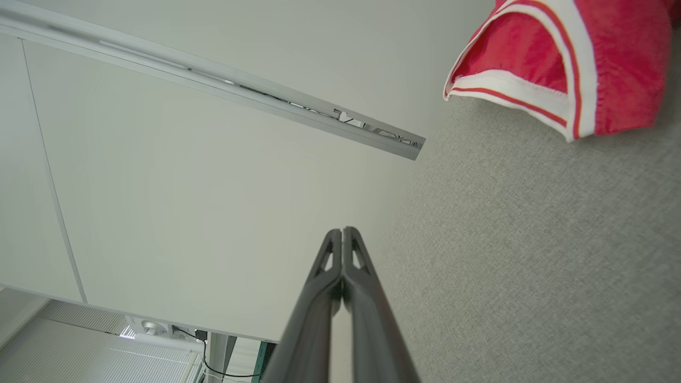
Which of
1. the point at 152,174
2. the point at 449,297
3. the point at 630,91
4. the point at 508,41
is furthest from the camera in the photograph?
the point at 152,174

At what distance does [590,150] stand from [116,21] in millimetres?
881

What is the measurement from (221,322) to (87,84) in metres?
0.920

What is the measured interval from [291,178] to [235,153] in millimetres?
166

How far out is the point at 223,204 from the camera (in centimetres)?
81.2

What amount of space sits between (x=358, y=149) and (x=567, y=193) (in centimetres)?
58.9

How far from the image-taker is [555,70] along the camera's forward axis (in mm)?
155

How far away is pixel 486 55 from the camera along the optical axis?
215mm

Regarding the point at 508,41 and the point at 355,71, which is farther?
the point at 355,71

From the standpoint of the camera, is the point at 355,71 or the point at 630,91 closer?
the point at 630,91

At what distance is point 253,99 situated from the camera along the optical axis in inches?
25.82

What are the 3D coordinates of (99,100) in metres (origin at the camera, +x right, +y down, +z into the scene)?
(-0.620, -0.289, 0.657)

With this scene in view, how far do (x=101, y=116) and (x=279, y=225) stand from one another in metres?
0.555

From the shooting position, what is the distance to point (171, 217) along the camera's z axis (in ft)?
2.750

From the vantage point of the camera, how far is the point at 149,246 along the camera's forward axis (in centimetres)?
89.6

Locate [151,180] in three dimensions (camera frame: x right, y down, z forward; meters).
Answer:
(-0.558, -0.094, 0.773)

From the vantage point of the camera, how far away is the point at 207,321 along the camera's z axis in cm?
109.0

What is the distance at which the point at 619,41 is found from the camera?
11.6cm

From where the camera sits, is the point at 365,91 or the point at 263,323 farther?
the point at 263,323

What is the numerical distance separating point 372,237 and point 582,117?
0.722m

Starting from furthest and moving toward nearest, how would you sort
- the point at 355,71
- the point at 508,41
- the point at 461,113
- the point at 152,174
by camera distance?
the point at 152,174, the point at 355,71, the point at 461,113, the point at 508,41

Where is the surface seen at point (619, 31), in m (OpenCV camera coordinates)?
(0.133, -0.086, 0.115)

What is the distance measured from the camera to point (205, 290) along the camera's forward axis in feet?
3.289
